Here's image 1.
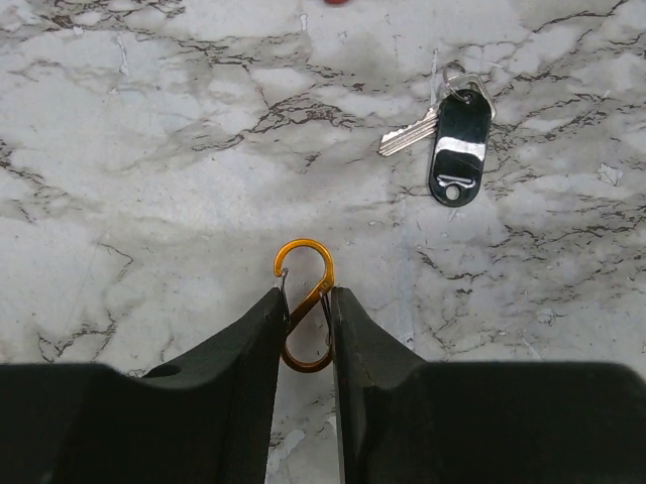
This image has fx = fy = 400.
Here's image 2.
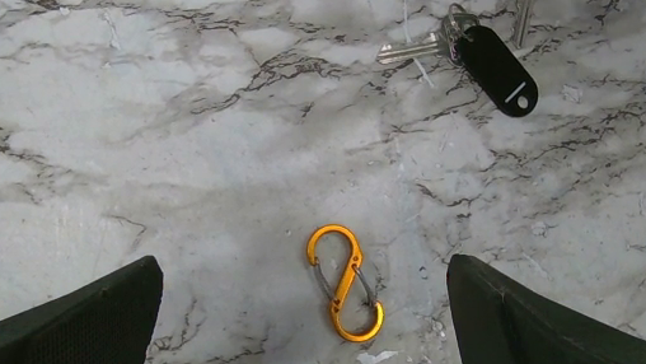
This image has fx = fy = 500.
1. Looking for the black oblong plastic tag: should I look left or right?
right
